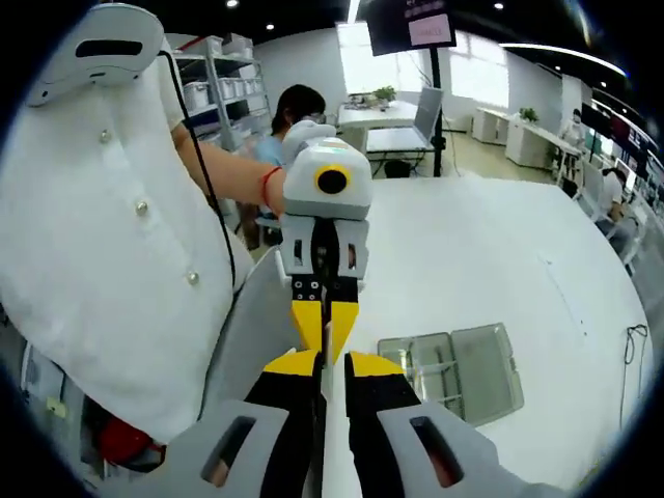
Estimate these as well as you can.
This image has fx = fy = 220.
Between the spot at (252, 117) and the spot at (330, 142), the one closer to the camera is the spot at (330, 142).
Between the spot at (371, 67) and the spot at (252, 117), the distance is 2.841 metres.
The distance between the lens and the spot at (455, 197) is 0.635 metres.
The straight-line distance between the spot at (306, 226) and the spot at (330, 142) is 0.076 metres.
